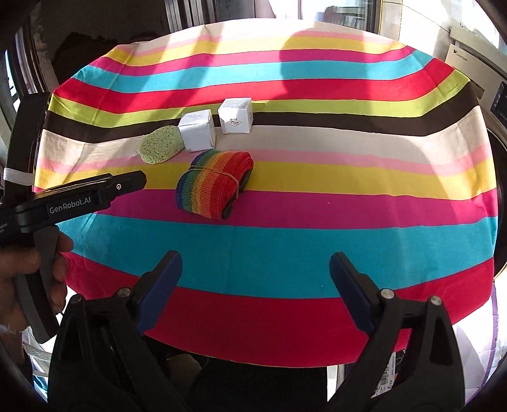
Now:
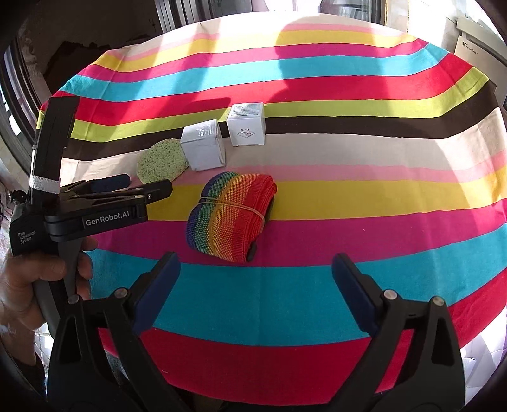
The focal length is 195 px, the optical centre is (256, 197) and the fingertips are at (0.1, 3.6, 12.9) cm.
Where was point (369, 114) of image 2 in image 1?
[349, 113]
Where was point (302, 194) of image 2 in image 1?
[276, 171]
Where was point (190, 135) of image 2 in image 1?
[186, 120]
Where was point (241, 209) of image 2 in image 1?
[219, 174]
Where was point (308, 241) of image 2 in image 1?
[277, 207]
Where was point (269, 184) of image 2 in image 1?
[246, 158]
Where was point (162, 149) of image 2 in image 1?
[162, 133]
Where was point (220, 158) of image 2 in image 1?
[211, 142]
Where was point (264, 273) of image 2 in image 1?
[236, 231]
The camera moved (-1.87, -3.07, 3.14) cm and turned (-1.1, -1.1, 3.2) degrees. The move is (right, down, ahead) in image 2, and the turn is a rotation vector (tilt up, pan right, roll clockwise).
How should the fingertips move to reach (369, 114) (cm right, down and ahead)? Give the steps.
Match in image 1: (349, 113)
Lens distortion: too large to triangulate
Depth ≈ 24.7 cm
Right of the camera ≈ 17.4 cm
Down from the camera ≈ -12.7 cm
Offset = (right, down, depth) - fingertips = (17.4, -12.7, 24.7) - (0.1, 3.6, 12.9) = (17.3, -16.3, 11.8) cm
Between the fingers? no
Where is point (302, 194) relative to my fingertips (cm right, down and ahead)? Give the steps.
Match in image 1: (276, 171)
Lens distortion: small
Corrected for the turn = (276, 171) rotated by (1.1, 1.1, -3.2) degrees = (278, 166)
Shift in y = 166 - 194 = -28 px
Pixels from centre = 166 - 197 = -31 px
Depth = (focal length × move down - pixels from centre × move ahead) / shift = (195 × (-3.07) - (-31) × 3.14) / (-28) = (-598.65 - (-97.34)) / (-28) = -501.31 / (-28) = 17.9 cm
Right of the camera = (x - centre x) × depth / focal length = (302 - 256) × 17.9 / 195 = 4.2 cm
Down from the camera = (y - centre y) × depth / focal length = (194 - 197) × 17.9 / 195 = -0.3 cm
Offset = (right, down, depth) - fingertips = (4.2, -0.3, 17.9) - (0.1, 3.6, 12.9) = (4.1, -3.9, 5.0) cm
Between the fingers? no
